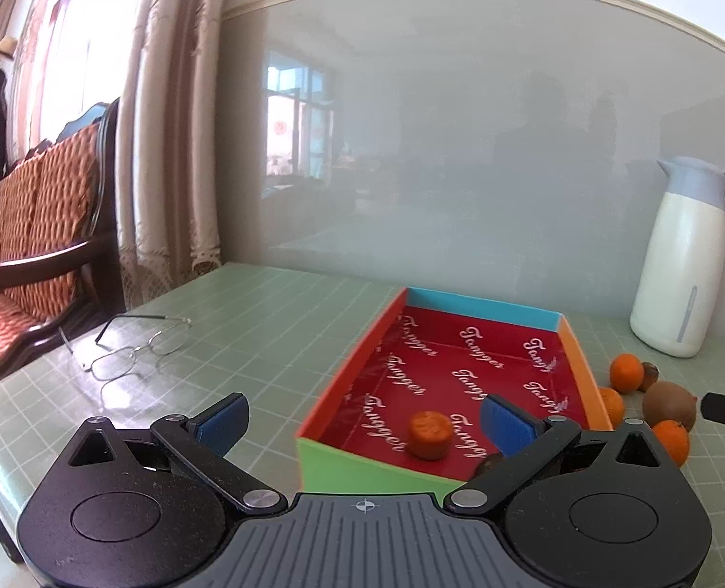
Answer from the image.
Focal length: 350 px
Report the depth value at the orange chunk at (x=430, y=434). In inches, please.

8.0 inches.

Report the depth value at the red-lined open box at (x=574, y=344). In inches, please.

9.9 inches.

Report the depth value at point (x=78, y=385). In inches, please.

9.5 inches.

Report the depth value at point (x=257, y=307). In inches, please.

17.0 inches.

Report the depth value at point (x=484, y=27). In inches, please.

15.9 inches.

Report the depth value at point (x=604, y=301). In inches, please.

18.2 inches.

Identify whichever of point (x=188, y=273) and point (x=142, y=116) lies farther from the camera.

Point (x=188, y=273).

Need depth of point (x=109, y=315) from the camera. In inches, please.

24.5 inches.

